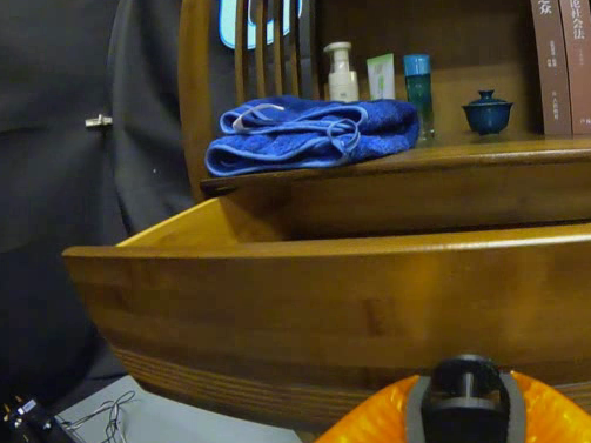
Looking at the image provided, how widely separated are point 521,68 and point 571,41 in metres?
0.170

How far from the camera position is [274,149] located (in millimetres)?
346

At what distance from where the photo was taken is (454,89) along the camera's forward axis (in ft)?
1.806

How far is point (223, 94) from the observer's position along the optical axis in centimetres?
109.3

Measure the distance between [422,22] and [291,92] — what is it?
253mm

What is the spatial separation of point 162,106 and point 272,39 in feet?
2.633

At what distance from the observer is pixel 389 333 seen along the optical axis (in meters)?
0.146

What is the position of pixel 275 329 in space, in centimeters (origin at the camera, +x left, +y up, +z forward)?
(1.2, -5.5, 17.1)

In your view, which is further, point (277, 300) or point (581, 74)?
point (581, 74)

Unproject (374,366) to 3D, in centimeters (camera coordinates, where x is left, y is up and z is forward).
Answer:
(-2.9, -7.2, 15.5)

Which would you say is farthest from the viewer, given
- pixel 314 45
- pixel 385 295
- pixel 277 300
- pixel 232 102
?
pixel 232 102

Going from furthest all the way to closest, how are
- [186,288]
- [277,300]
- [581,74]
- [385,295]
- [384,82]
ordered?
[384,82] → [581,74] → [186,288] → [277,300] → [385,295]

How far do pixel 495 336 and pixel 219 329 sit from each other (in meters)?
0.131

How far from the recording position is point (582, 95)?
338 mm

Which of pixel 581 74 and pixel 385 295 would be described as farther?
pixel 581 74

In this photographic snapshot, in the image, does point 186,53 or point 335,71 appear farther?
point 335,71

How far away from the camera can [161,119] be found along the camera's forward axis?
3.945 feet

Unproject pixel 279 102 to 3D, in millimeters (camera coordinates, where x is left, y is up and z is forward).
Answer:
(28, 152, 430)

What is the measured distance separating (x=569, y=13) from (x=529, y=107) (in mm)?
214

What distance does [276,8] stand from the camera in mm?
496

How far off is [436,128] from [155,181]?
1003 mm

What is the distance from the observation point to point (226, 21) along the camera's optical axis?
3.361ft

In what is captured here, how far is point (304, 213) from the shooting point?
0.468 m
